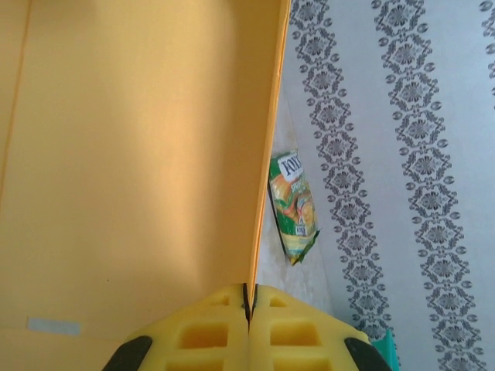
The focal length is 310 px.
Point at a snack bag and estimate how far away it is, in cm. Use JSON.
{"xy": [291, 197], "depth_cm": 40.6}
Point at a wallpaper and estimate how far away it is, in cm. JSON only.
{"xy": [389, 84], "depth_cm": 49.0}
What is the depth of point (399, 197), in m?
0.515
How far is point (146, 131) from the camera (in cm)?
12.3
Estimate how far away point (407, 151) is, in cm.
49.7
